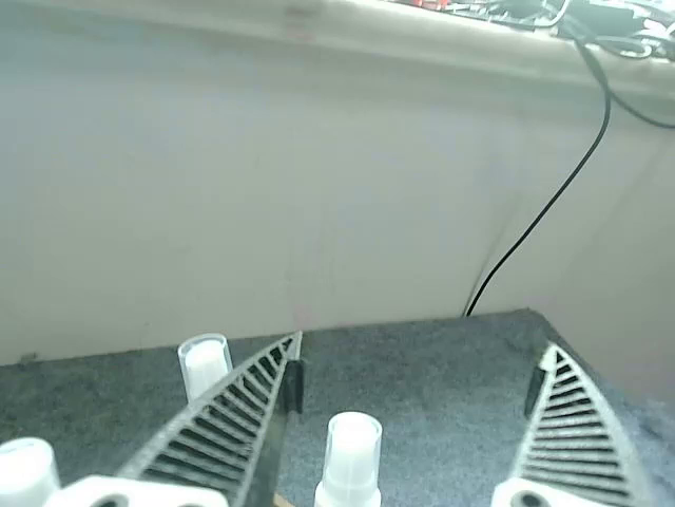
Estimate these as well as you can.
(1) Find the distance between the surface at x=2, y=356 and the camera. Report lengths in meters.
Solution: 0.345 m.
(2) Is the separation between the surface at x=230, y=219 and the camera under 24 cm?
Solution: Nope.
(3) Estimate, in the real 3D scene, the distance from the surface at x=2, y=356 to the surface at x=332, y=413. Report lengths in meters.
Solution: 0.244 m.
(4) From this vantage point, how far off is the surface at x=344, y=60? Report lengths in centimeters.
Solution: 32.6 cm.
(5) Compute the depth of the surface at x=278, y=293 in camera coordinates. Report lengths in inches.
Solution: 15.9 in.
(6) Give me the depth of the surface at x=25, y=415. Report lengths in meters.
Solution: 0.312 m.
